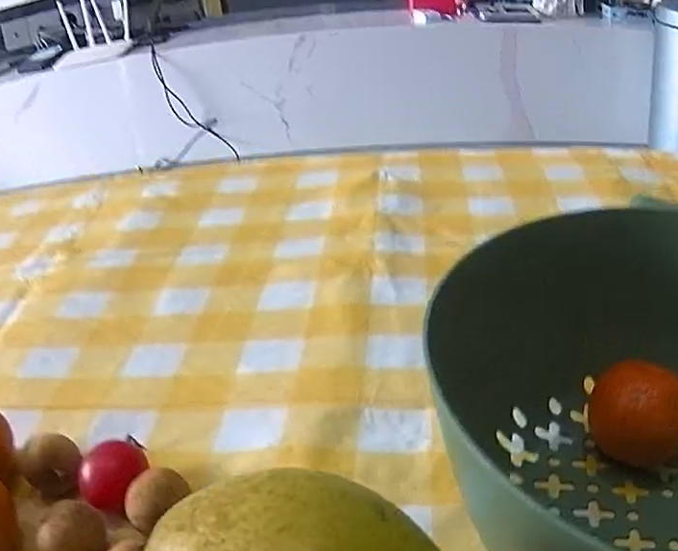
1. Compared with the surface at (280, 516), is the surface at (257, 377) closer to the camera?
no
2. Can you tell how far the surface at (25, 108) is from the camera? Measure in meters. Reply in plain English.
The depth is 1.732 meters.
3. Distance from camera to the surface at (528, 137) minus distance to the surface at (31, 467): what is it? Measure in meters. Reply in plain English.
About 1.462 meters further away.
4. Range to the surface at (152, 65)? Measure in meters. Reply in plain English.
I'd estimate 1.682 meters.
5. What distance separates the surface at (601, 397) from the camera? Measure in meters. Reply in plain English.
I'd say 0.259 meters.
